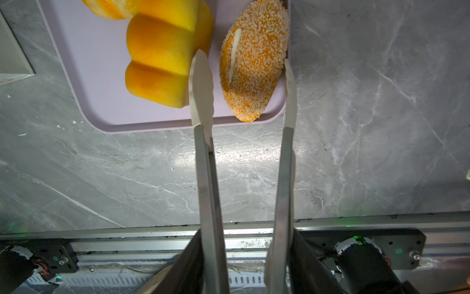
* **Euclidean distance to the seeded roll seen at [251, 60] from fingertips (millimetres):** 129
* **sideways move to the lilac tray seen at [84, 76] (millimetres):** 205 to the left
* **the segmented loaf seen at [160, 58] horizontal side vs hand:** left
* **forward gap from the fingertips along the gripper's pointing direction to the segmented loaf seen at [160, 58] (millimetres):** 82
* **tool tip to the lilac tray seen at [84, 76] along axis (millimetres):** 164
* **the segmented loaf seen at [160, 58] above/below tool axis (wrist cam) (millimetres):** 84 up
